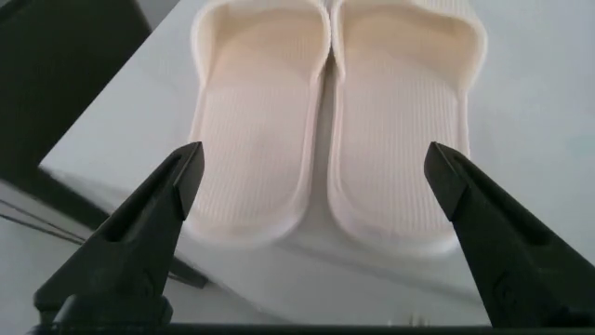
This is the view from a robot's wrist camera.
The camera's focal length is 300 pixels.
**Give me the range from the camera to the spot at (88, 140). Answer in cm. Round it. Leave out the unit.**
29

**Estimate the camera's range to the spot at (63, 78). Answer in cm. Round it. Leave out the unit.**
45

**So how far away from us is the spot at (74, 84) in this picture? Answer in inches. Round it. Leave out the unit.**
18

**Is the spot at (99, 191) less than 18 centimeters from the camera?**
No.

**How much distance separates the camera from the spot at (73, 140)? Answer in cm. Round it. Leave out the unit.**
29

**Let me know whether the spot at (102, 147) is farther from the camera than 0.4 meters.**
No.

